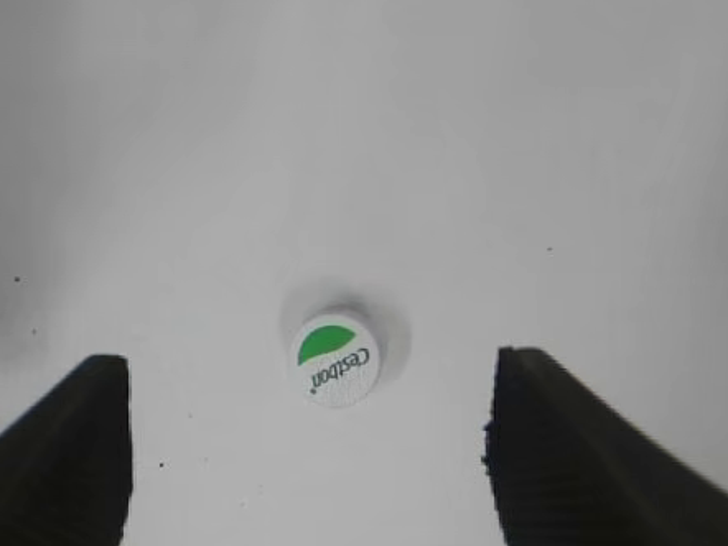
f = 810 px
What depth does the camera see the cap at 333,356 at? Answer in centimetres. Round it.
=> 28 centimetres
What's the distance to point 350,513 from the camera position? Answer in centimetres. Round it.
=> 29 centimetres
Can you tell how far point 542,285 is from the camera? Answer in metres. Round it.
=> 0.28 metres
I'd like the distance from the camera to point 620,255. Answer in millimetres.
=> 278 millimetres
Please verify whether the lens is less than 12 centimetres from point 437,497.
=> no
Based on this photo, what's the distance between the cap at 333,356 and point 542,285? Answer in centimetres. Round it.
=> 8 centimetres
